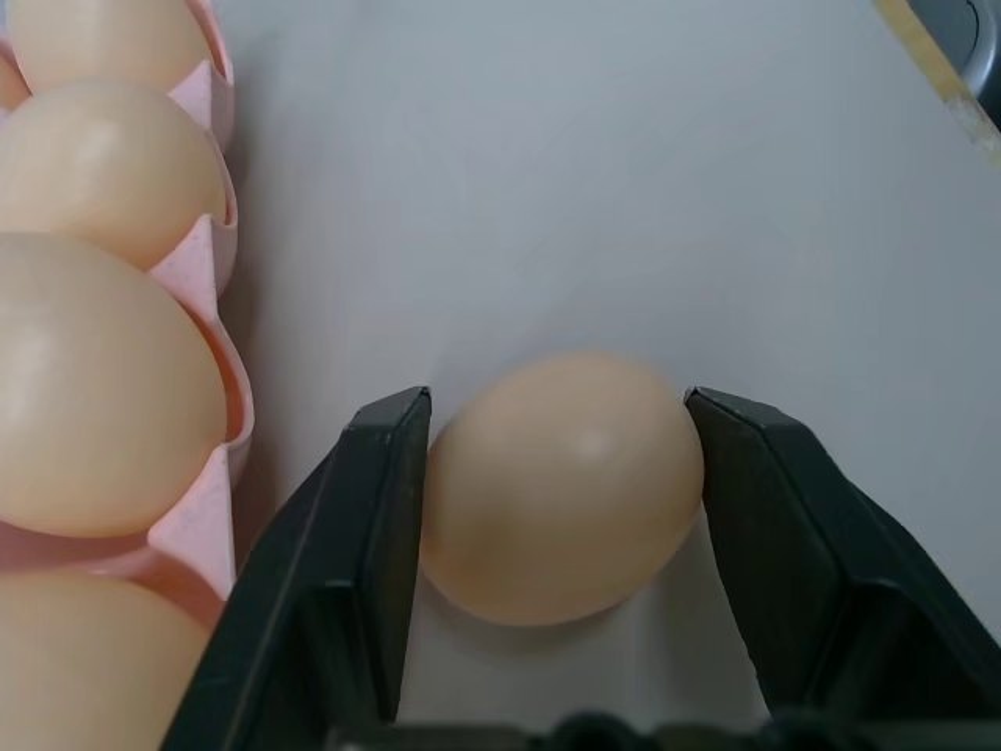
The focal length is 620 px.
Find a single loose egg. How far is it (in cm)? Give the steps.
Location: (559, 485)
Opposite edges: (426, 489), (701, 489)
Size in pixels = 701 - 426 = 275 px
Real size ≈ 4.0 cm
Depth = focal length * real size / size in pixels = 620 * 4.0 / 275 = 9.0 cm
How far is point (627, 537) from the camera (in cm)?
8.3
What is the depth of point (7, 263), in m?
0.082
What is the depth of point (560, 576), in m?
0.084
